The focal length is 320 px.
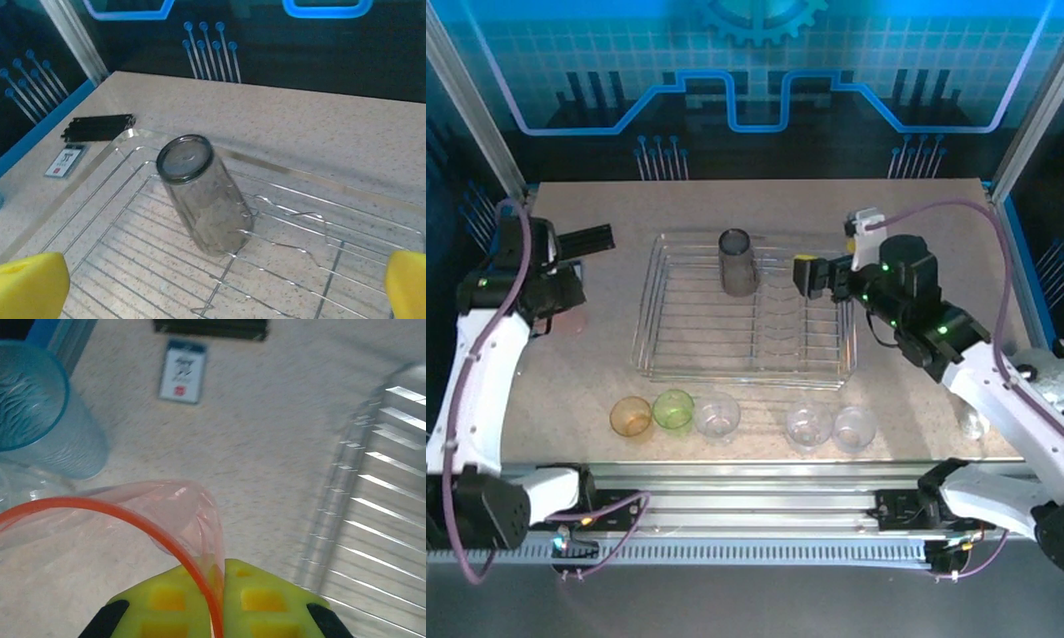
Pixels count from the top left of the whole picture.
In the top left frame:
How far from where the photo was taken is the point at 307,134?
1.709 ft

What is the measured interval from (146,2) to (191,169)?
0.47m

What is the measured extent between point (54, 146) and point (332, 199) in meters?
0.56

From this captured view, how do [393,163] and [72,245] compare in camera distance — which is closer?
[393,163]

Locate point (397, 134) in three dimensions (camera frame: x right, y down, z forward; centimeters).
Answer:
(28.1, -3.9, 47.6)

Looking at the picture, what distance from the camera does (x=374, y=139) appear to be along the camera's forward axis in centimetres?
48.2

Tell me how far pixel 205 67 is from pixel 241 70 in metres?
0.09

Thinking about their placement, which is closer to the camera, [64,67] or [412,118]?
[412,118]

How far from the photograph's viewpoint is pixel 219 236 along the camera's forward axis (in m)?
0.36

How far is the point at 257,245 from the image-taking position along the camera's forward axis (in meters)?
0.42

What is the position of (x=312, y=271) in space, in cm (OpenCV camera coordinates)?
(11.8, 13.2, 37.7)

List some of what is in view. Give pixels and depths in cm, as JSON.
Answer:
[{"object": "grey cup", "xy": [203, 196], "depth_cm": 31.8}]

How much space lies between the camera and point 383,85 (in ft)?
1.69

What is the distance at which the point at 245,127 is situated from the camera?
22.48 inches

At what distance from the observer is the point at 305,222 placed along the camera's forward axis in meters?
0.42

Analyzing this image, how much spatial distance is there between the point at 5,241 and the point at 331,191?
52.2 cm

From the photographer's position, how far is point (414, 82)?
1.598ft

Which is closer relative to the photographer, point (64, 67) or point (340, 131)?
point (340, 131)
